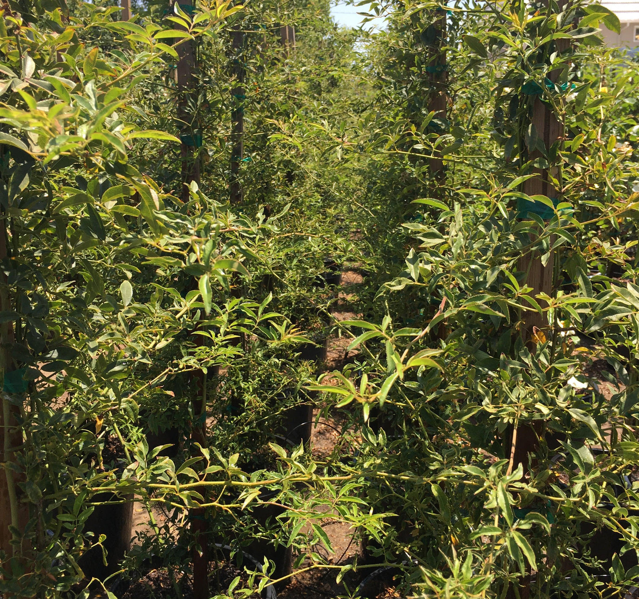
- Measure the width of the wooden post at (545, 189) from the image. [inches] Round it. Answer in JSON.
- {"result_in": 2}
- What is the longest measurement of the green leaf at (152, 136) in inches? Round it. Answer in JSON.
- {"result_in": 2}
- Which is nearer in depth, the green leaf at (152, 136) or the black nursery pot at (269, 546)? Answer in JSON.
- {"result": "green leaf"}
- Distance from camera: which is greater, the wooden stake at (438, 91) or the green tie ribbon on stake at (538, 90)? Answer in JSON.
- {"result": "wooden stake"}
